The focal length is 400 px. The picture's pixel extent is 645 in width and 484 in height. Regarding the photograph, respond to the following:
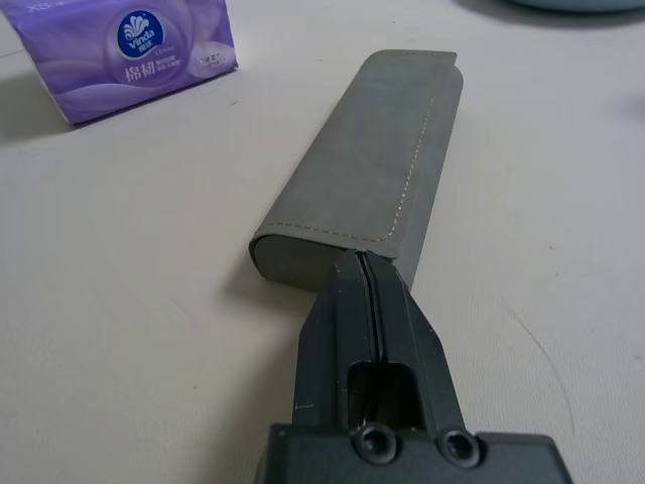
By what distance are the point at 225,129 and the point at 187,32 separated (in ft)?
0.236

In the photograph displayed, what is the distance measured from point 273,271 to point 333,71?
0.188 metres

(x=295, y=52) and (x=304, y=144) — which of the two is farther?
(x=295, y=52)

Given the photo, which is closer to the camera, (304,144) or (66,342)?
(66,342)

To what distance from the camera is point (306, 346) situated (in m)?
0.088

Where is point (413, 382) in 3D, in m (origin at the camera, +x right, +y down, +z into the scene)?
(0.018, 0.027, 0.077)

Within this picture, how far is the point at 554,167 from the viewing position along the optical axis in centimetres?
20.3

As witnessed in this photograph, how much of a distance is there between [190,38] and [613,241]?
0.262m

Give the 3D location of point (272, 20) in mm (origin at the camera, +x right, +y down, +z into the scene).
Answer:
(-45, -201, 356)

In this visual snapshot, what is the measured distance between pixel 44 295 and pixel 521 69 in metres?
0.312

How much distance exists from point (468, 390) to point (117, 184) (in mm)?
193

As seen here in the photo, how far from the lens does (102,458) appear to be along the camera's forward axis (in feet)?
0.398

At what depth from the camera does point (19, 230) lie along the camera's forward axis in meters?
0.189

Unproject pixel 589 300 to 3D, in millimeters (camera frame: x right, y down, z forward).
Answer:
(102, 22, 150)

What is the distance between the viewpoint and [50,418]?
5.12 inches

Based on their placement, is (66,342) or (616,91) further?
(616,91)

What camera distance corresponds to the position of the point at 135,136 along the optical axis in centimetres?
23.9

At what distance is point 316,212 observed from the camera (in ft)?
0.479

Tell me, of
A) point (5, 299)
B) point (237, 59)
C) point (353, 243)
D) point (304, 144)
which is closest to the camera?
point (353, 243)

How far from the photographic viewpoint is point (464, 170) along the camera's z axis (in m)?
0.204

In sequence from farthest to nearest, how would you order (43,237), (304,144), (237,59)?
1. (237,59)
2. (304,144)
3. (43,237)

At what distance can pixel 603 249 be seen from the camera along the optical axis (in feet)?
0.545

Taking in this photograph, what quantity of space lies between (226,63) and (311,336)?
9.83 inches
